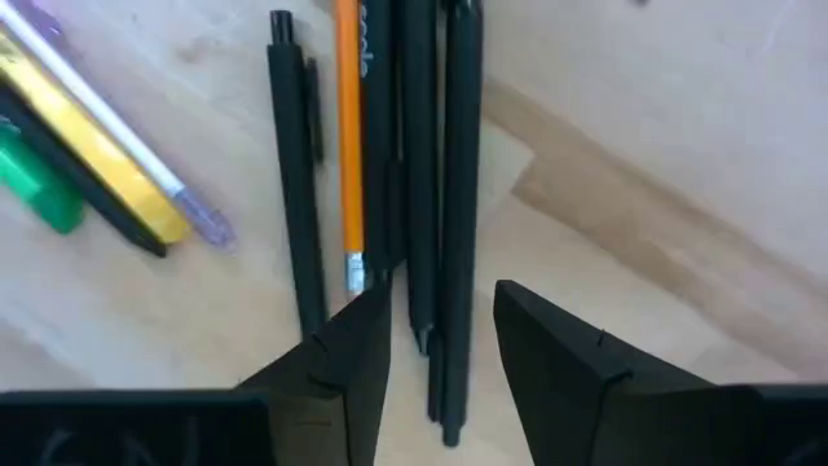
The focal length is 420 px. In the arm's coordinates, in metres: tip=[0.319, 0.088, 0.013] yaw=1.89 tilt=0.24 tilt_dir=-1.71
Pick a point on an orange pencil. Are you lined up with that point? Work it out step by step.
Orange pencil: at (349, 143)
Where the gripper would land: (463, 276)
Error right in the picture ≈ -0.036 m
Error up in the picture ≈ 0.040 m
Picture right, in the arm's axes = (cos(yaw), sin(yaw)) = (cos(1.89), sin(1.89)) = (-0.314, 0.949)
Picture up, in the arm's axes = (-sin(yaw), cos(yaw)) = (-0.949, -0.314)
Move = error right × picture right + error up × picture up = -0.036 × (-0.314, 0.949) + 0.040 × (-0.949, -0.314) = (-0.027, -0.047) m
Target = tip + move = (0.319, 0.088) + (-0.027, -0.047) = (0.292, 0.041) m
Distance to move = √((-0.027)² + (-0.047)²) = 0.054 m
Lined up (within 0.02 m)? 0.054 ≥ 0.02, so no
